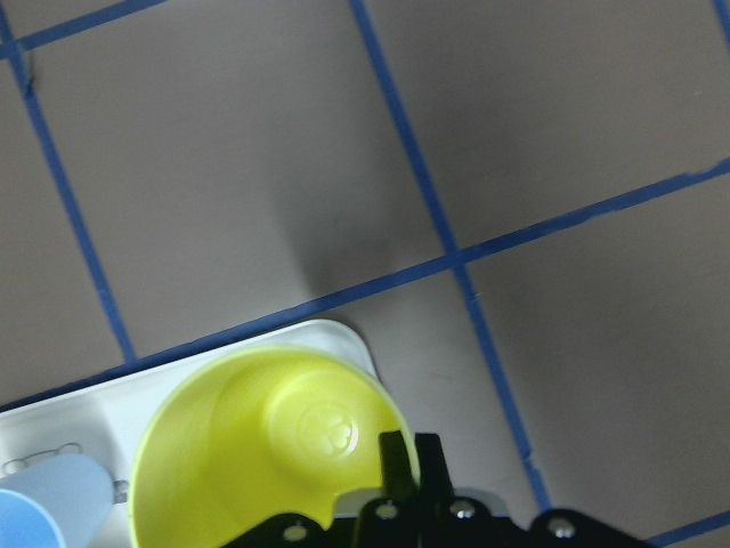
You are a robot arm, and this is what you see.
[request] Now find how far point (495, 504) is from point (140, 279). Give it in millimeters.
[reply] 314 millimeters
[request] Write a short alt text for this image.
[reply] Robot gripper over colourful containers on a tray
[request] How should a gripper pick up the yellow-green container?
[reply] Pinch its rim gently and keep it level
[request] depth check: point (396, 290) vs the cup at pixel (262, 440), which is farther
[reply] Point (396, 290)
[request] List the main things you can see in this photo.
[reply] Yellow-green container, light blue cup, white tray, black gripper, tiled surface
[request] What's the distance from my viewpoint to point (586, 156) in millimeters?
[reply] 369 millimeters
